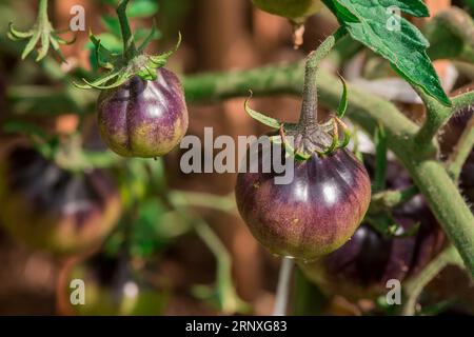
Is the green calyx at [309, 132] more than 6 cm wide, edge to edge? no
Planning a pinch grasp: is the dark purple tomato fruit at [380, 249] narrower than the 2.5 cm finger gap? no
What would you say the width of the unripe tomato at [143, 116] is? 3.1 cm
How far back from the lens is the dark purple tomato fruit at [380, 249]? 58.4 cm
Find the true width of the striped purple fruit at [305, 205]. 4.3 cm
